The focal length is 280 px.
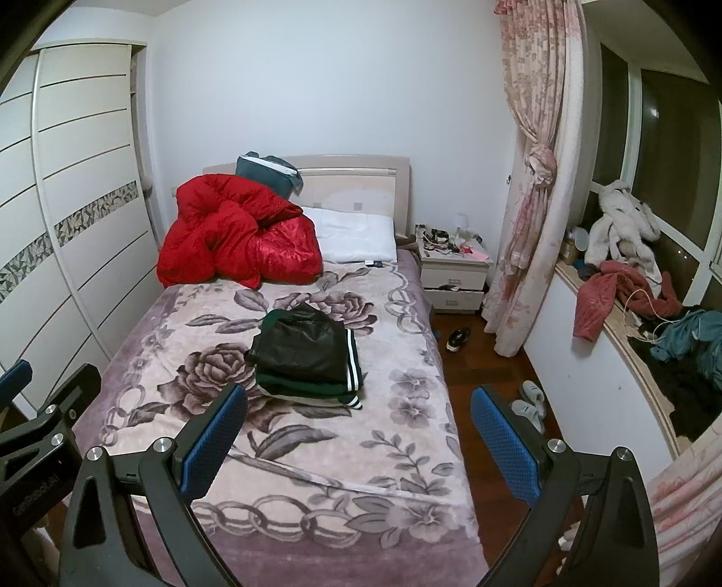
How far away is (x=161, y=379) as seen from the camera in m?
0.81

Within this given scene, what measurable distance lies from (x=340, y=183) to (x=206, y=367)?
49.93 inches

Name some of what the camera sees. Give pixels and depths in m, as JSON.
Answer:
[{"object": "nightstand", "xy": [453, 271], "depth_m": 1.596}]

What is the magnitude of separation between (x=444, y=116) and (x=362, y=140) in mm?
538

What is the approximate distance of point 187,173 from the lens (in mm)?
1569

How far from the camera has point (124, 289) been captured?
4.534 feet

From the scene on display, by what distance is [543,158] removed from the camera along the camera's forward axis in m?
0.89

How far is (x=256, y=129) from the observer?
1.42 metres

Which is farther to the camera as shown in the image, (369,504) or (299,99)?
(299,99)

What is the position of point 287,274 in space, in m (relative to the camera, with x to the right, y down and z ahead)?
(-0.332, -0.142, 1.272)

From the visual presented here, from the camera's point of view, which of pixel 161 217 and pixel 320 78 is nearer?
pixel 320 78

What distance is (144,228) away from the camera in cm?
153.2

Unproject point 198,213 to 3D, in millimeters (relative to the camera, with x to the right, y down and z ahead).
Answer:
(-877, -499, 1287)

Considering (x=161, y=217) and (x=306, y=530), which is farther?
(x=161, y=217)

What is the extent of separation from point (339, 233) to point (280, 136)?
29.63 inches

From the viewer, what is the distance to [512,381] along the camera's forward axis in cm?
133.4

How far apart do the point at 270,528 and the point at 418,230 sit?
67.92 inches

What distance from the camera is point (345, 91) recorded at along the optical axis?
4.254ft
